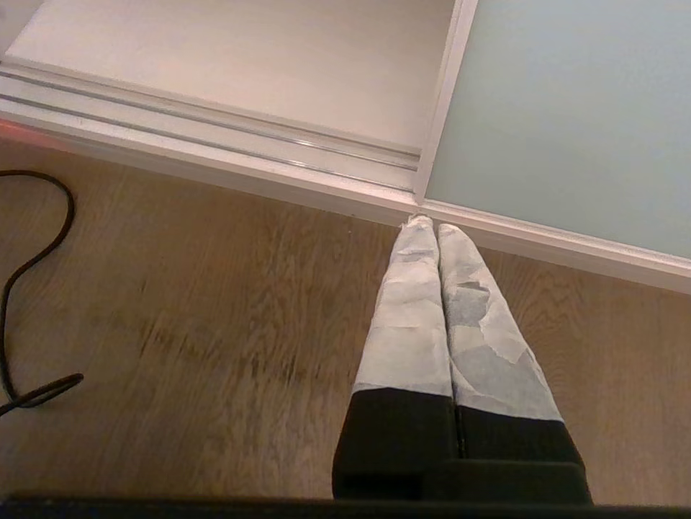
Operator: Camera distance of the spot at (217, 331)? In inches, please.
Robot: 29.3in
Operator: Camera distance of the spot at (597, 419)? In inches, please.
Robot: 26.8in
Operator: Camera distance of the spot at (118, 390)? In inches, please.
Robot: 28.2in
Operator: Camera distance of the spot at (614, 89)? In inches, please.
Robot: 17.5in
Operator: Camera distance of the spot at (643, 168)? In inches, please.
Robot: 21.0in
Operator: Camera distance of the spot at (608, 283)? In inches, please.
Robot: 30.1in
